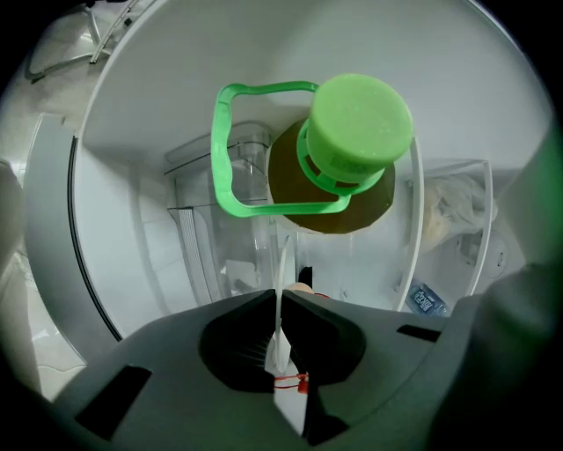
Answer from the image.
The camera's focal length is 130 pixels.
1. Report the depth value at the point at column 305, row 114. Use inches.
3.7 in
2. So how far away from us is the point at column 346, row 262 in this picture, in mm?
405 mm
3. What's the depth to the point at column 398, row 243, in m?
0.345 m
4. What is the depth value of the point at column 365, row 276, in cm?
39.4 cm
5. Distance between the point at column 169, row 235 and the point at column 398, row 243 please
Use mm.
583 mm
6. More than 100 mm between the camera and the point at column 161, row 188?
Yes
